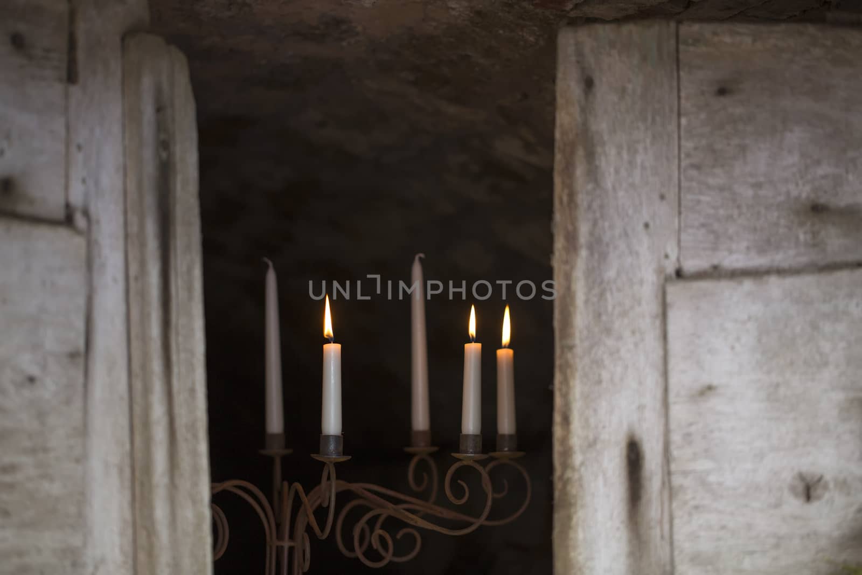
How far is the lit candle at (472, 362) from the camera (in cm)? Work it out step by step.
Edges: (472, 305), (471, 434)
True size: about 15.3 cm
Apparent size = sqrt((472 - 471)^2 + (434 - 305)^2) = 129 px
Focal length: about 2310 px
Depth = focal length * true size / apparent size = 2310 * 15.3 / 129 = 274.0 cm
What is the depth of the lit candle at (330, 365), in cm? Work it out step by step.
Edges: (328, 297), (328, 435)
True size: about 15.9 cm
Apparent size = 435 - 297 = 138 px
Depth = focal length * true size / apparent size = 2310 * 15.9 / 138 = 266.2 cm
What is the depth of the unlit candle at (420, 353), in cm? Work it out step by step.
Edges: (420, 254), (420, 430)
True size: about 21.7 cm
Apparent size = 430 - 254 = 176 px
Depth = focal length * true size / apparent size = 2310 * 21.7 / 176 = 284.8 cm
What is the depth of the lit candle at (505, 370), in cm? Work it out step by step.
Edges: (505, 306), (507, 435)
True size: about 15.5 cm
Apparent size = sqrt((507 - 505)^2 + (435 - 306)^2) = 129 px
Depth = focal length * true size / apparent size = 2310 * 15.5 / 129 = 277.6 cm
